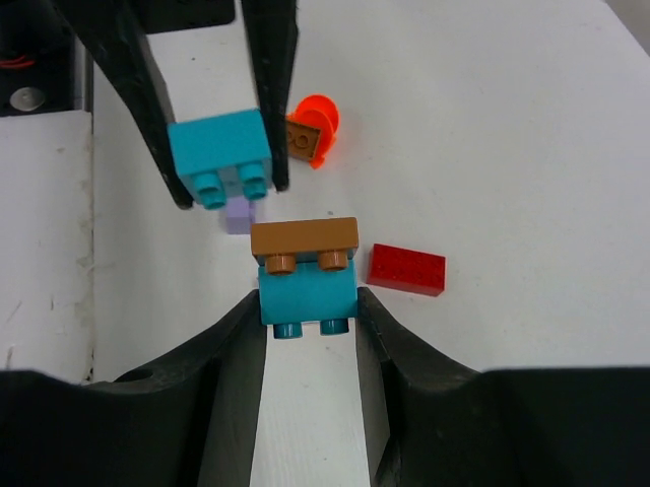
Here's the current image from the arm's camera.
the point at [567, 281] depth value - 36.9 cm.
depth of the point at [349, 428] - 29.6 cm.
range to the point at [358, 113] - 43.1 cm.
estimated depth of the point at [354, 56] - 47.0 cm.
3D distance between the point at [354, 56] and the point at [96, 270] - 35.9 cm.
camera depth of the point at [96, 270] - 32.6 cm.
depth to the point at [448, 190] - 39.9 cm.
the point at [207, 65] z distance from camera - 43.7 cm.
